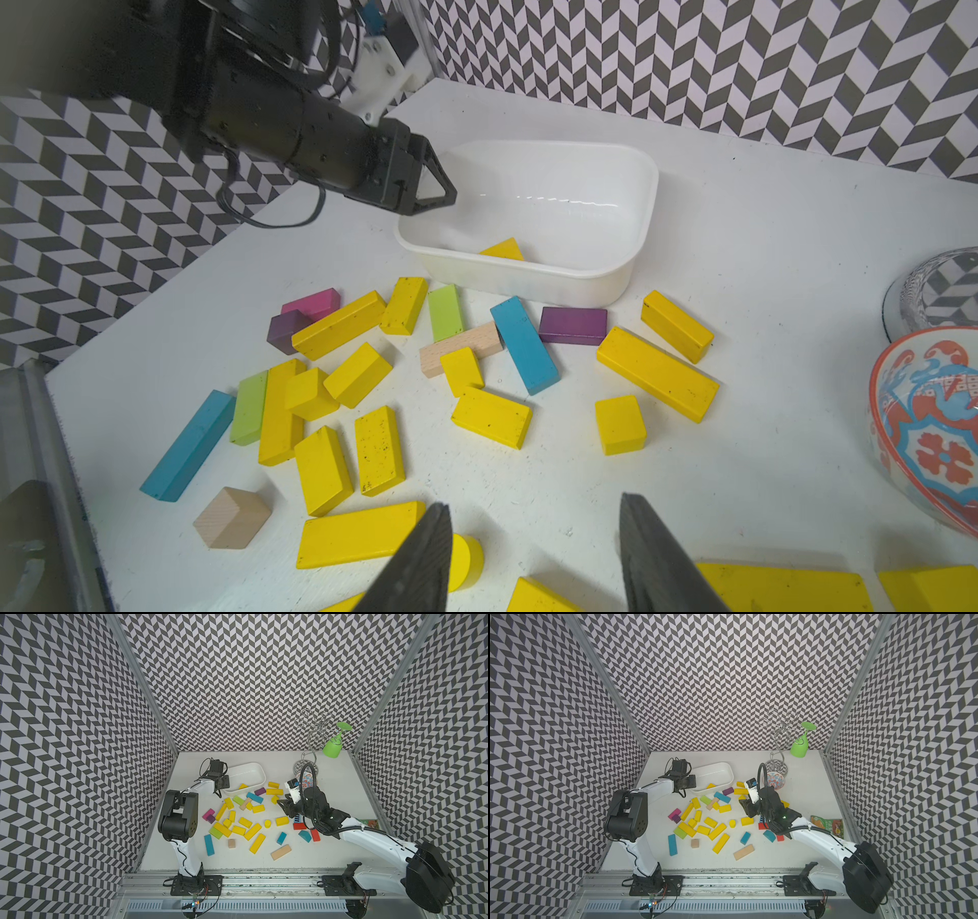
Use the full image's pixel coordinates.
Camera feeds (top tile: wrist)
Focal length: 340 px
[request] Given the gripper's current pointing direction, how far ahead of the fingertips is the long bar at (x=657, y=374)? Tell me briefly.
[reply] 16.1 centimetres forward.
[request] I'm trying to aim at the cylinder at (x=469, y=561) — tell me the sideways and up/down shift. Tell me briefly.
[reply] 3.0 centimetres left and 13.7 centimetres down, roughly.
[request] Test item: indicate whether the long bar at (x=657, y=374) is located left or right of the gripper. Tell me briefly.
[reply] Looks like right.
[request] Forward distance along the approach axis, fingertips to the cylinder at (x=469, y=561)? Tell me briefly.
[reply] Something like 6.7 centimetres.
